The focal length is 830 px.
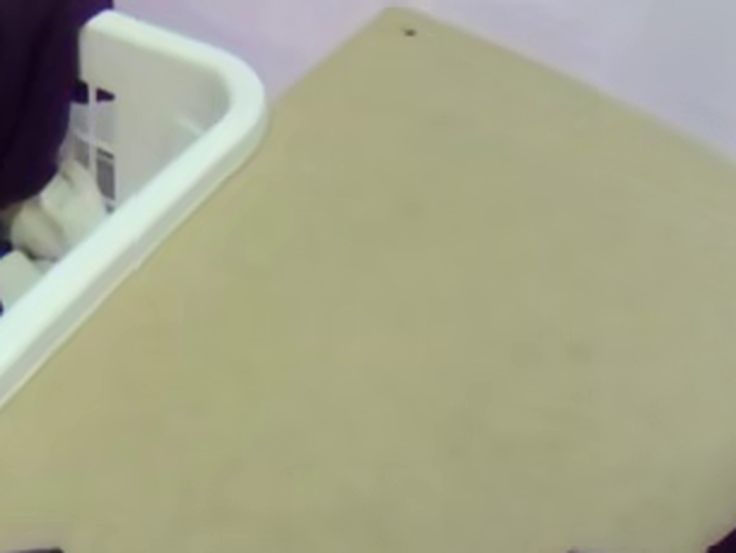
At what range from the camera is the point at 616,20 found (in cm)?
55.8

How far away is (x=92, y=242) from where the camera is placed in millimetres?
318

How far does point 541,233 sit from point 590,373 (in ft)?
0.26

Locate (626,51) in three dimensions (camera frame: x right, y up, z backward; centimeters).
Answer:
(18.7, 16.4, -56.8)

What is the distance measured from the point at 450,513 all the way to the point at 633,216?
196 mm

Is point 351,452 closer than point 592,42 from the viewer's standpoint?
Yes

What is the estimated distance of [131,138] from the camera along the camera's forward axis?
0.45 meters

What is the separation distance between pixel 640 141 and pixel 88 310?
1.010 feet

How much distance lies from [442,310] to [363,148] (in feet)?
0.33

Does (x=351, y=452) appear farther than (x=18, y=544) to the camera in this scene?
Yes

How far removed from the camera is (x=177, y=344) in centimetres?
30.5

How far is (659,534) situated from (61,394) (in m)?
0.22

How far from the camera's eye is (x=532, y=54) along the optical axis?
0.60m

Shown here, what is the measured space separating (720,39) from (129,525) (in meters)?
0.49

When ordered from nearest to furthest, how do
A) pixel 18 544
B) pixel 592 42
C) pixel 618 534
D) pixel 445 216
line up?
pixel 18 544 → pixel 618 534 → pixel 445 216 → pixel 592 42

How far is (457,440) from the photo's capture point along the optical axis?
29.7 cm

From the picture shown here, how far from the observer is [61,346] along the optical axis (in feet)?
0.97

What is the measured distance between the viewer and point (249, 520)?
0.26 meters

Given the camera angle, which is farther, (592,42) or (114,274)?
(592,42)

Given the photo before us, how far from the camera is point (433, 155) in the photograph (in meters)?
0.40

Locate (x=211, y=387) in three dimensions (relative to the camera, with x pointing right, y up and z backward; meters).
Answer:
(-0.057, -0.040, -0.295)

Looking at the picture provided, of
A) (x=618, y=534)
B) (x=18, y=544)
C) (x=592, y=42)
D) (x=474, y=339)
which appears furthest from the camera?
(x=592, y=42)

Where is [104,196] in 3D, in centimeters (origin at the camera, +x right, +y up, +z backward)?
(-15.8, 5.0, -48.6)
